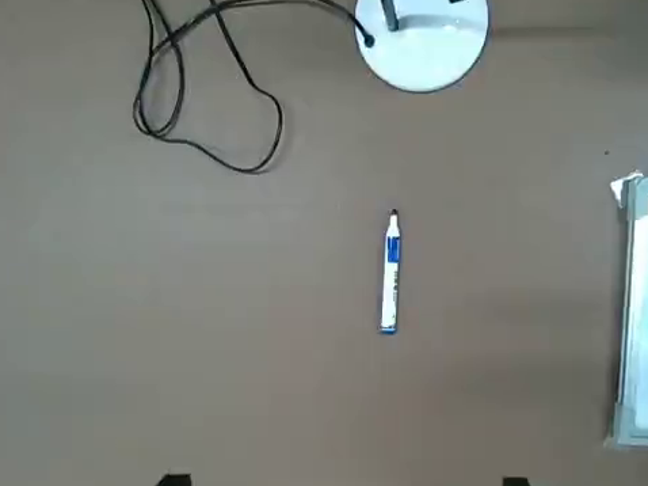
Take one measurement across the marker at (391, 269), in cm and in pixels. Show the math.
Real size ≈ 13.6 cm
Edges: (388, 333), (394, 210)
Apparent size = sqrt((394 - 388)^2 + (333 - 210)^2) = 123 px
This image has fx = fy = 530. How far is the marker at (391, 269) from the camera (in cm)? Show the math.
Depth = focal length * real size / apparent size = 530 * 13.6 / 123 = 58.6 cm
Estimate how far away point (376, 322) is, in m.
0.59
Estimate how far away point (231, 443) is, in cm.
61.6
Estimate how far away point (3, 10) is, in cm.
56.3
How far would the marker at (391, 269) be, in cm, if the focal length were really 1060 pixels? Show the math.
Depth = focal length * real size / apparent size = 1060 * 13.6 / 123 = 117.2 cm
